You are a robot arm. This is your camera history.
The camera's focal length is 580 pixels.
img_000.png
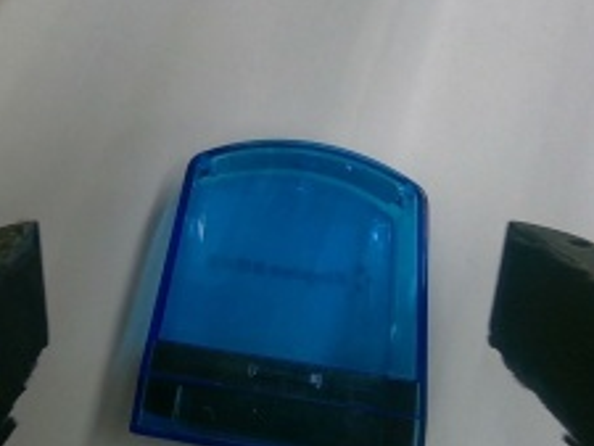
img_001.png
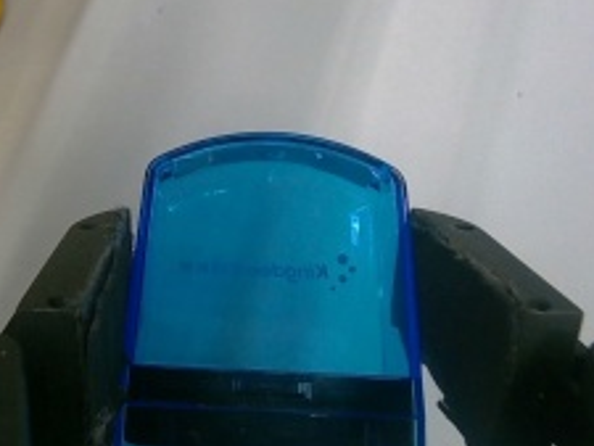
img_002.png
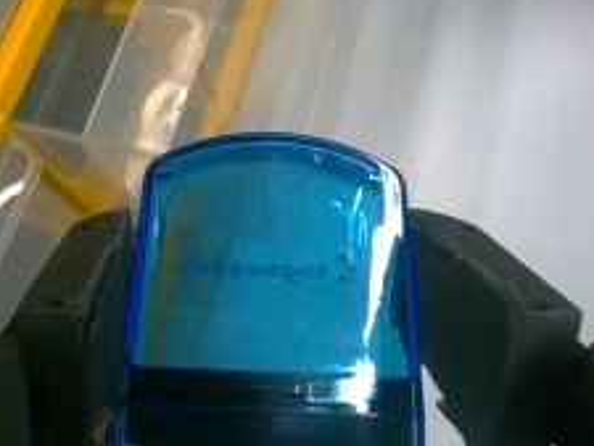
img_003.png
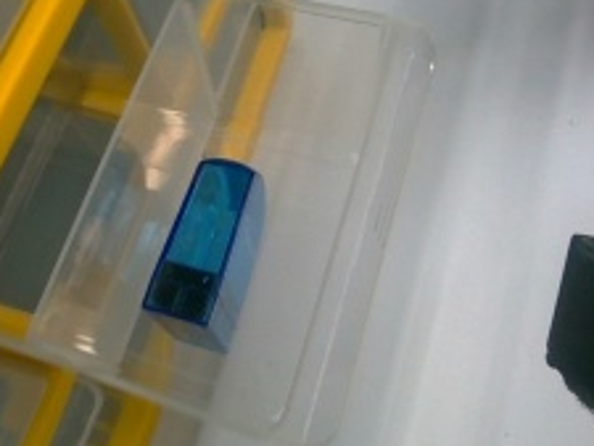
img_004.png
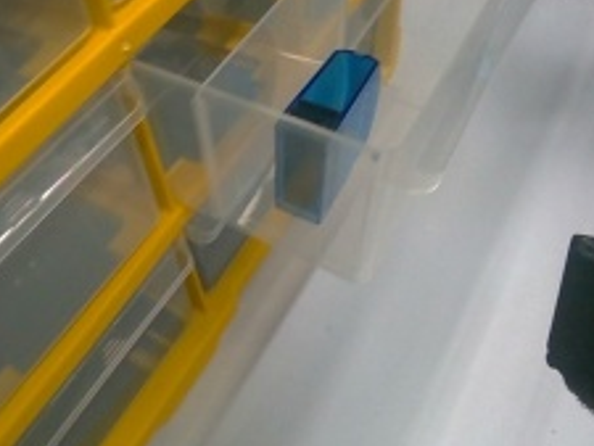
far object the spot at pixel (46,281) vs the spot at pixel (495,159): the spot at pixel (495,159)
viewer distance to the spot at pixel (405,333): 348 mm
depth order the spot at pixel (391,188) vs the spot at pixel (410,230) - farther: the spot at pixel (410,230)
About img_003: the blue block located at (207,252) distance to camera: 173 mm
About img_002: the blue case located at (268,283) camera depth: 88 mm
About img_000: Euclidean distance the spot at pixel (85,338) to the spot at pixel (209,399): 37 mm
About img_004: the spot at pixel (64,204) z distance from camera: 185 mm
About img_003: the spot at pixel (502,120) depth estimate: 371 mm
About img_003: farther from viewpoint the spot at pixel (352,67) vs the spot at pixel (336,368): the spot at pixel (352,67)
